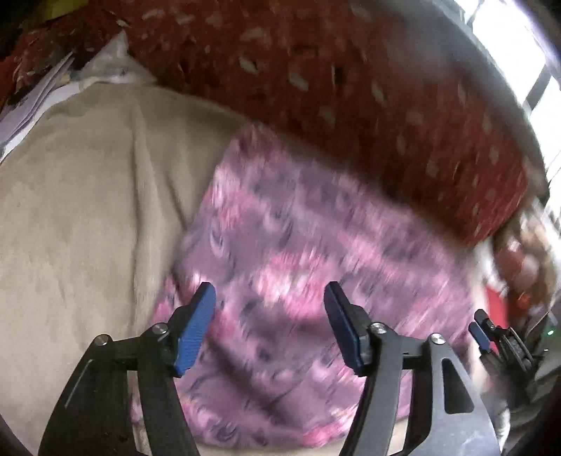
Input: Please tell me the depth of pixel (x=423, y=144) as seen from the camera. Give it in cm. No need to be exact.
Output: Approximately 32 cm.
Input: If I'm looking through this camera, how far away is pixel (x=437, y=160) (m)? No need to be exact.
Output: 0.33 m, roughly.
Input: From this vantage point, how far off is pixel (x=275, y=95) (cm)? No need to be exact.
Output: About 32 cm from the camera.
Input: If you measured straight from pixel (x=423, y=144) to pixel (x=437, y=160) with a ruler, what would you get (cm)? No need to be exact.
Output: Approximately 5 cm.
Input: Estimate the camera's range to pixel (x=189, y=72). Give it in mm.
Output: That's 298 mm.
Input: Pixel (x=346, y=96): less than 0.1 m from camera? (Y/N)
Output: N
